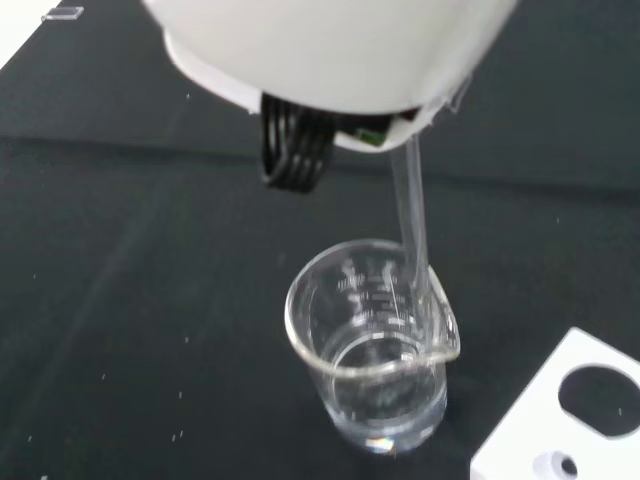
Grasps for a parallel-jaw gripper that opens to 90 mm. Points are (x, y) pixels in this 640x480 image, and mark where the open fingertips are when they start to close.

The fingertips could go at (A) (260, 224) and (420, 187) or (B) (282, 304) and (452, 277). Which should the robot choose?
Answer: B

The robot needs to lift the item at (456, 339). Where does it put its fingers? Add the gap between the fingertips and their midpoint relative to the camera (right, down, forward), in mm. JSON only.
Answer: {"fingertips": [[284, 316], [454, 294]], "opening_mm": 81, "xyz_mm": [21, 31, 289]}

